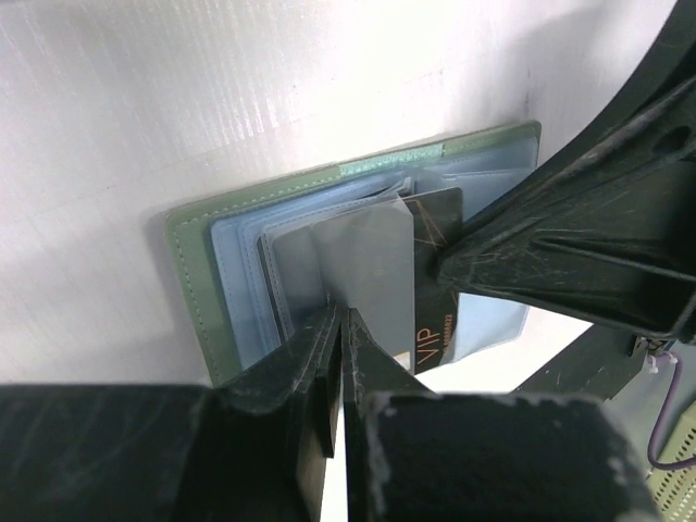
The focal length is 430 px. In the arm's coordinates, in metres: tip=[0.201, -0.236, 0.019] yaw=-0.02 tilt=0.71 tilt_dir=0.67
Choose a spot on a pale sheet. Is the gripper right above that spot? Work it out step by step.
Pale sheet: pixel (364, 261)
Spot straight below the gripper: (325, 298)
Error right in the image ≈ 0.015 m
Error up in the image ≈ 0.012 m
Image right, in the arm's axes = (cos(yaw), sin(yaw)) = (cos(-0.02), sin(-0.02)) = (1.000, -0.020)
Image up, in the arm's axes = (-sin(yaw), cos(yaw)) = (0.020, 1.000)
Move = error right * image right + error up * image up = 0.015 * (1.000, -0.020) + 0.012 * (0.020, 1.000) = (0.015, 0.012) m
Goal = tip + move = (0.201, -0.236) + (0.015, 0.012) = (0.216, -0.224) m
Distance to move = sqrt(0.015^2 + 0.012^2) = 0.019 m
Lined up (within 0.02 m)? 0.019 < 0.02, so yes
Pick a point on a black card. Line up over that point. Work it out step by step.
Black card: pixel (435, 315)
Spot straight below the gripper: (325, 298)
Error right in the image ≈ 0.049 m
Error up in the image ≈ -0.021 m
Image right, in the arm's axes = (cos(yaw), sin(yaw)) = (cos(-0.02), sin(-0.02)) = (1.000, -0.020)
Image up, in the arm's axes = (-sin(yaw), cos(yaw)) = (0.020, 1.000)
Move = error right * image right + error up * image up = 0.049 * (1.000, -0.020) + (-0.021) * (0.020, 1.000) = (0.049, -0.022) m
Goal = tip + move = (0.201, -0.236) + (0.049, -0.022) = (0.250, -0.258) m
Distance to move = sqrt(0.049^2 + (-0.022)^2) = 0.054 m
Lined up before moving (within 0.02 m)? 0.054 >= 0.02, so no
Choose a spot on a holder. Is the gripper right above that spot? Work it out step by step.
Holder: pixel (190, 261)
Spot straight below the gripper: (325, 298)
Error right in the image ≈ -0.043 m
Error up in the image ≈ 0.024 m
Image right, in the arm's axes = (cos(yaw), sin(yaw)) = (cos(-0.02), sin(-0.02)) = (1.000, -0.020)
Image up, in the arm's axes = (-sin(yaw), cos(yaw)) = (0.020, 1.000)
Move = error right * image right + error up * image up = -0.043 * (1.000, -0.020) + 0.024 * (0.020, 1.000) = (-0.043, 0.025) m
Goal = tip + move = (0.201, -0.236) + (-0.043, 0.025) = (0.158, -0.211) m
Distance to move = sqrt((-0.043)^2 + 0.025^2) = 0.050 m
Lined up (within 0.02 m)? 0.050 >= 0.02, so no
